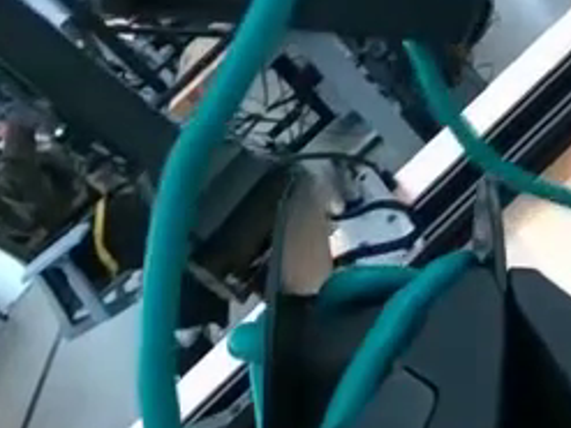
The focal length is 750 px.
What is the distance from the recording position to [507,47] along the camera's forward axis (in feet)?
8.988

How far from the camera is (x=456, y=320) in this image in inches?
3.16

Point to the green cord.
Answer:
[394, 322]

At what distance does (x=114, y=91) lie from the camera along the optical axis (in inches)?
19.01

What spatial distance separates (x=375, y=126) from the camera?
2198 mm

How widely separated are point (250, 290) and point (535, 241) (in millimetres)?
186

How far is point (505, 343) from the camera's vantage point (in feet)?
0.249

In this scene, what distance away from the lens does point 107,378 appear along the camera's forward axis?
3.368m

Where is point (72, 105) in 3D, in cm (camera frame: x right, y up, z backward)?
(-12.3, 6.6, -47.5)

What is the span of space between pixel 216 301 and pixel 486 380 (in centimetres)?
47.3

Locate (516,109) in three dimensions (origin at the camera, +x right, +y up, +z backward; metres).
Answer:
(0.174, 0.078, -0.538)

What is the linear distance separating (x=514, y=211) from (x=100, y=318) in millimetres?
2031

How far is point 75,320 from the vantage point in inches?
95.57

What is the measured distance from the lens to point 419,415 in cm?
6.2
